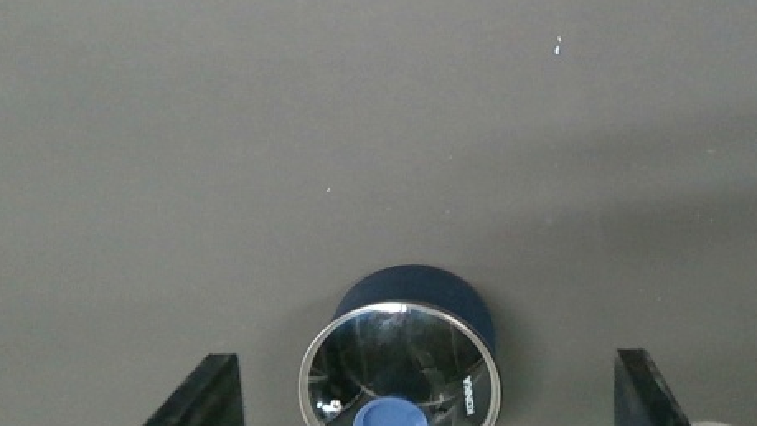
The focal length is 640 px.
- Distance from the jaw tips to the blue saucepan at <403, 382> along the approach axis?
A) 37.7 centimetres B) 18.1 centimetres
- A
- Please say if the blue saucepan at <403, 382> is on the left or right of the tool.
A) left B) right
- A
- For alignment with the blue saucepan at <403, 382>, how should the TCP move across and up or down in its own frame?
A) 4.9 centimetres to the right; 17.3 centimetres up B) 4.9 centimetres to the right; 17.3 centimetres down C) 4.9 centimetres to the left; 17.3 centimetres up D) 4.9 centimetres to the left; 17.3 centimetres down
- D
